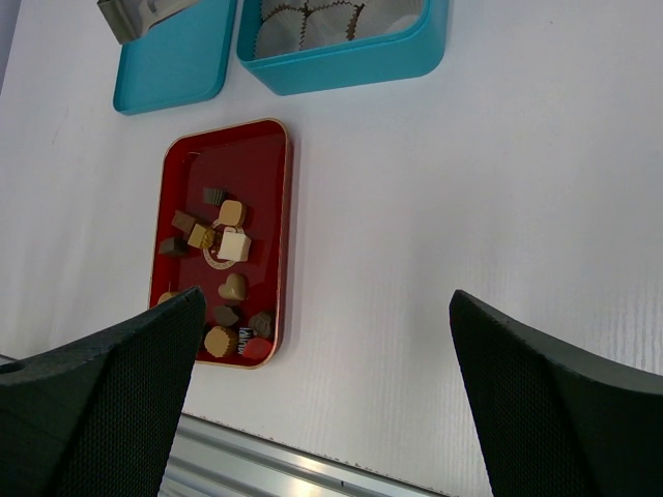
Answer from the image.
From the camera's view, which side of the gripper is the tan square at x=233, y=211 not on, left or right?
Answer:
Right
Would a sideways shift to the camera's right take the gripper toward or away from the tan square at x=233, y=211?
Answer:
Away from
